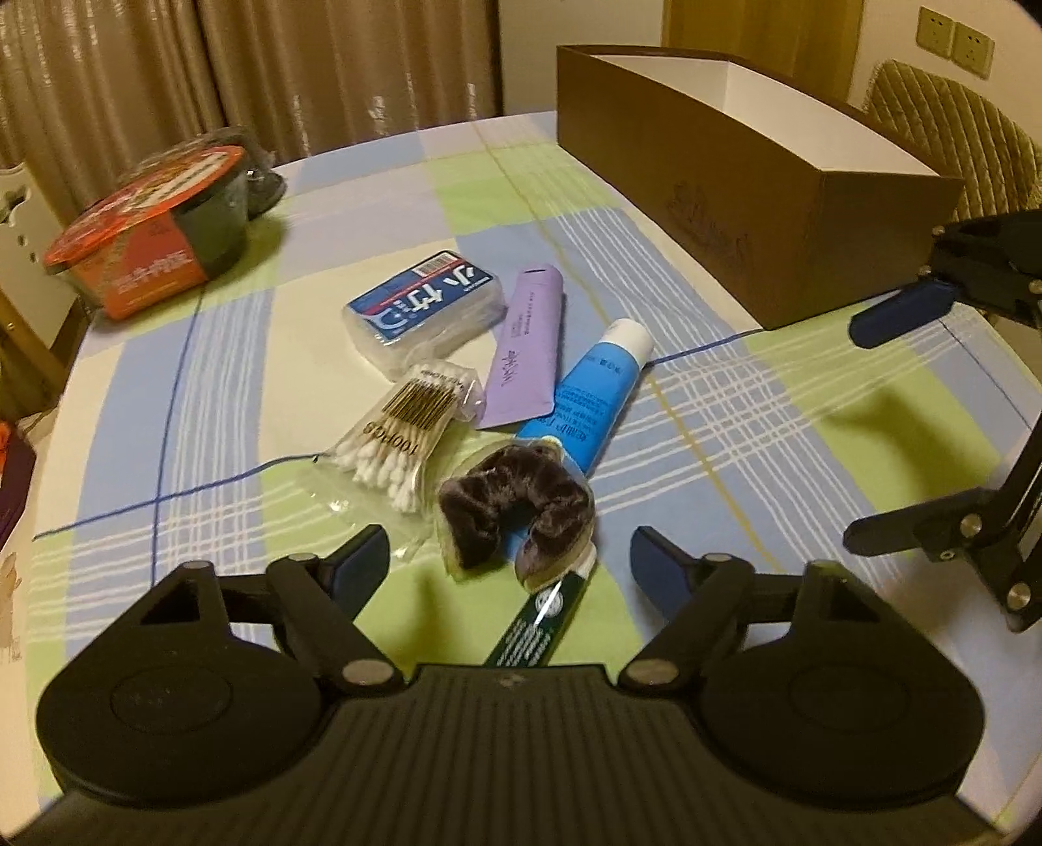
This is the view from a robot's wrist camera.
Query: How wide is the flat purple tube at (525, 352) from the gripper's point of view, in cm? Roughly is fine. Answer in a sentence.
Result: The real width of the flat purple tube at (525, 352) is roughly 4 cm.
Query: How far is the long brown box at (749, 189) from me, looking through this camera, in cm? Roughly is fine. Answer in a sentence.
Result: The range from the camera to the long brown box at (749, 189) is 25 cm.
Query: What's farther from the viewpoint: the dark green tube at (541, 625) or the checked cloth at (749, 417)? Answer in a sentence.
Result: Between the dark green tube at (541, 625) and the checked cloth at (749, 417), the greater distance from the camera belongs to the checked cloth.
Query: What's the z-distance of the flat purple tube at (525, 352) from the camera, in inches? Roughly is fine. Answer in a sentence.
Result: Looking through the camera, the flat purple tube at (525, 352) is about 10 in away.
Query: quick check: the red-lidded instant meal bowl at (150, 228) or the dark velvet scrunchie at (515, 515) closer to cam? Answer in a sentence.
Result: Between the red-lidded instant meal bowl at (150, 228) and the dark velvet scrunchie at (515, 515), the one that comes first in depth is the dark velvet scrunchie.
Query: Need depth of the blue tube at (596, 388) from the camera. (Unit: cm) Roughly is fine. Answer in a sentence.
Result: Relative to the camera, the blue tube at (596, 388) sits at a depth of 23 cm.
